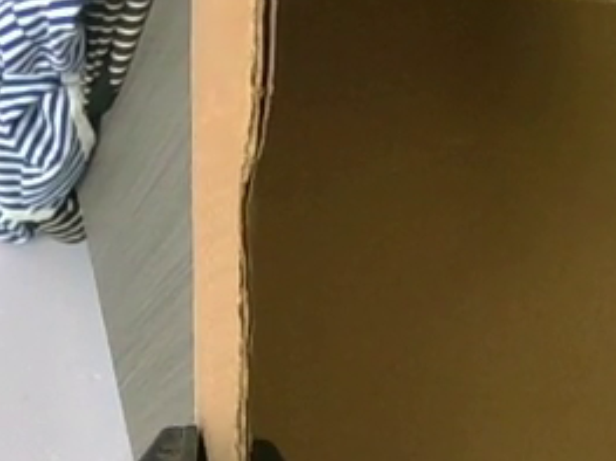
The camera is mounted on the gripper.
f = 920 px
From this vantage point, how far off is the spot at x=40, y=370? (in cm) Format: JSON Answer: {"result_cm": 71.4}
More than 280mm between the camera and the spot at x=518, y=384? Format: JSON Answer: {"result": false}
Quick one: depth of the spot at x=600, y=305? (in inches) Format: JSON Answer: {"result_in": 7.2}
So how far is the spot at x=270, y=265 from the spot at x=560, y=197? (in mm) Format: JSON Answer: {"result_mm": 59}
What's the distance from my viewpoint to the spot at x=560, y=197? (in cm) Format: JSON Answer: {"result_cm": 18.0}
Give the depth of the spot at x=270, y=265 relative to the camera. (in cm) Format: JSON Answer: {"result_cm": 16.0}
